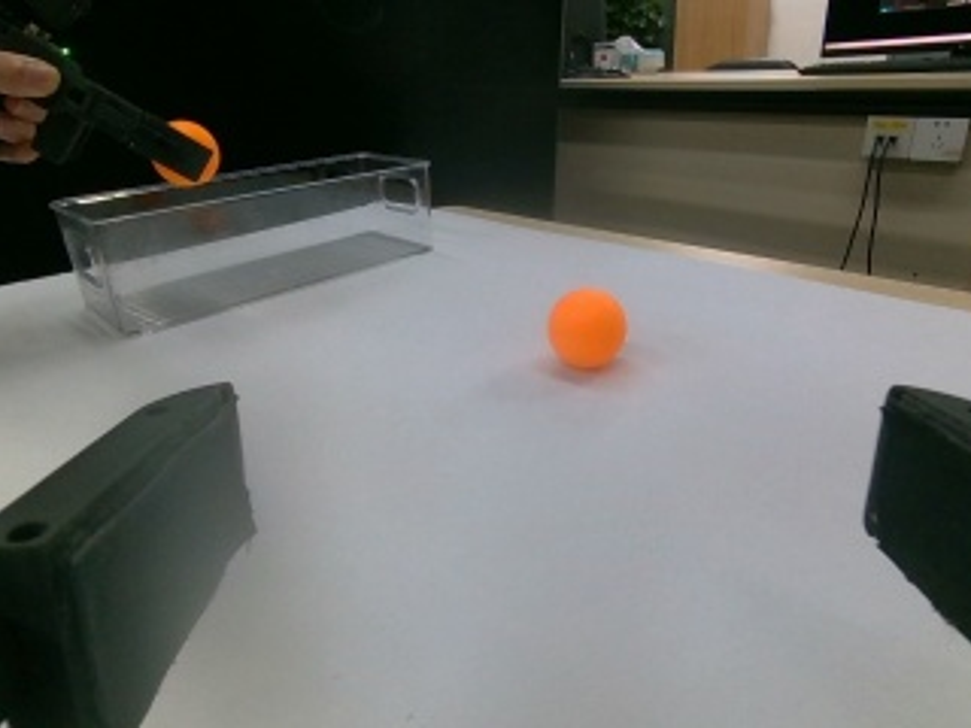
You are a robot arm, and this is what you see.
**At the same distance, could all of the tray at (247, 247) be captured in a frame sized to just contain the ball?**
no

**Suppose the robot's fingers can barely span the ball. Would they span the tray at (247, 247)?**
no

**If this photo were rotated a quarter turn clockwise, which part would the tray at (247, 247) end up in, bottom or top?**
top

